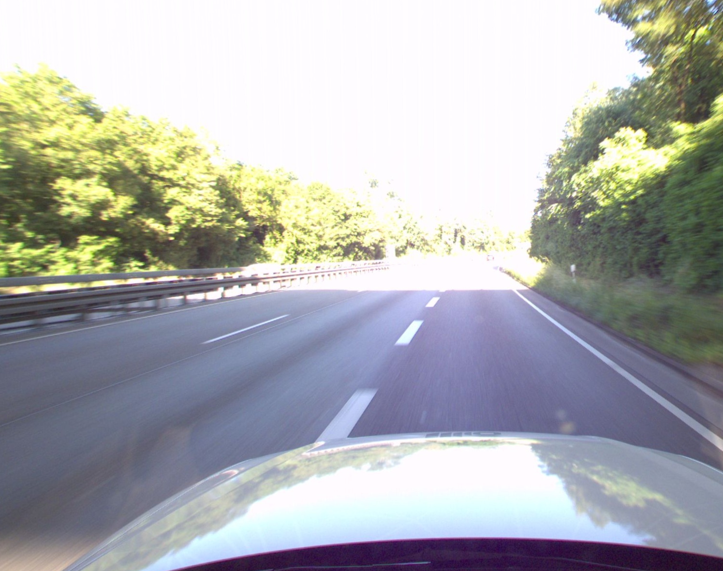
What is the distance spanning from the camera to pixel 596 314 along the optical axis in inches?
376

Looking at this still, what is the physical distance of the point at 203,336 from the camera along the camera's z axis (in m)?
10.2

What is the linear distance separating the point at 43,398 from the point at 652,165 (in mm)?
16288

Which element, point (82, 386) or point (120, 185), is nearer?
point (82, 386)

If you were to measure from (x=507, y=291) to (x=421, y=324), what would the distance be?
9526mm

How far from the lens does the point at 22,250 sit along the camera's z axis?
112ft

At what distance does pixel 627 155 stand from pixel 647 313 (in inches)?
540

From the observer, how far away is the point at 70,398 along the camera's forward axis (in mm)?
6074

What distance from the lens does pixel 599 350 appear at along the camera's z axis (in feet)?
22.9

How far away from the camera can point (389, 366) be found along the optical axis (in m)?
6.62

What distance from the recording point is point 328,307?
48.0ft

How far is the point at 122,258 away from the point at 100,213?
6378 millimetres

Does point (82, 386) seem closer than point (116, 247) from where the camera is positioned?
Yes

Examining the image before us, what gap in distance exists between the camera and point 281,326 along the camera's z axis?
1105 centimetres

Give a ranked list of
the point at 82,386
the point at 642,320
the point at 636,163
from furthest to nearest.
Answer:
the point at 636,163 → the point at 642,320 → the point at 82,386

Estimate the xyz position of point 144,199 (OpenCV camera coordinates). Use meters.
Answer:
(-17.41, -7.23, 43.33)

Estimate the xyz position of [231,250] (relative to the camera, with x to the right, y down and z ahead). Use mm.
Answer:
(-13364, -3858, 54579)

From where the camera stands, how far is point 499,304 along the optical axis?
549 inches

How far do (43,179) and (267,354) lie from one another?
36783mm

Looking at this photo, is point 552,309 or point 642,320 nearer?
point 642,320

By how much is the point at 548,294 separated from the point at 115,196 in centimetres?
3450

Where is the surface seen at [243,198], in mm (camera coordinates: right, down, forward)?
(-13704, -10604, 60861)

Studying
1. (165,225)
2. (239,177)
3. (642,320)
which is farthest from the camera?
(239,177)
